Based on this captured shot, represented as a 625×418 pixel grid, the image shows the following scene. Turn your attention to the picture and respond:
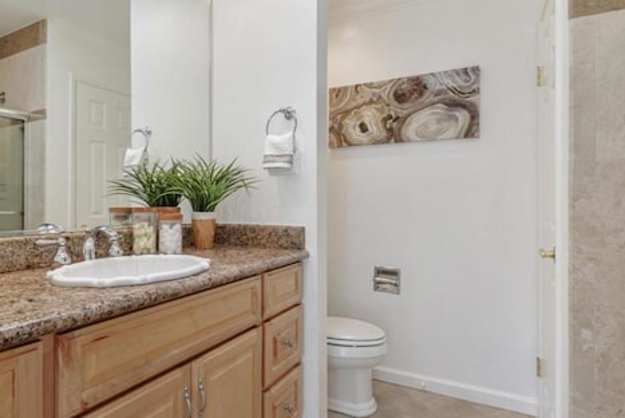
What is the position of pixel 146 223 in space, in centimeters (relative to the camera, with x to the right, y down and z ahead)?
(-66, 6, 150)

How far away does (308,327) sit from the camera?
171cm

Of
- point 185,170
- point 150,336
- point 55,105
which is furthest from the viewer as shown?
point 185,170

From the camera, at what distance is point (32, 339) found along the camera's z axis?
65cm

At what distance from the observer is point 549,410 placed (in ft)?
5.97

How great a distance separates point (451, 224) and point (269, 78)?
1.31 meters

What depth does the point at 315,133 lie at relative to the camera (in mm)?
1696

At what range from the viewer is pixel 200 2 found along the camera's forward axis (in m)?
1.90

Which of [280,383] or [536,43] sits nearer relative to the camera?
[280,383]

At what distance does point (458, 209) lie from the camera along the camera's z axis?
233cm

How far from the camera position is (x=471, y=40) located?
2284mm

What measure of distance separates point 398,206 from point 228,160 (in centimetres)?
110

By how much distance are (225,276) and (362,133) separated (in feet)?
5.31

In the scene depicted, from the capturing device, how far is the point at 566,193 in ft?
4.76

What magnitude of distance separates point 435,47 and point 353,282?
4.83 feet

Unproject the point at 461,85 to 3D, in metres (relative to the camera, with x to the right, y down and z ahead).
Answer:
(0.80, -0.68, 2.28)

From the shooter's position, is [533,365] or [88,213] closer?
[88,213]

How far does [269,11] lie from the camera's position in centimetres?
179

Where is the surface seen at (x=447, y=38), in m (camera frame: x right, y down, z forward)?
(0.75, -0.97, 2.33)

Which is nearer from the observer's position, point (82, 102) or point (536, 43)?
point (82, 102)

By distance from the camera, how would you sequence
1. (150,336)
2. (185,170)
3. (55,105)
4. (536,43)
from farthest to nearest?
(536,43), (185,170), (55,105), (150,336)

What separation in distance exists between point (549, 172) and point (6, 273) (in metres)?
2.07

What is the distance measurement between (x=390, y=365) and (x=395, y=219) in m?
0.89
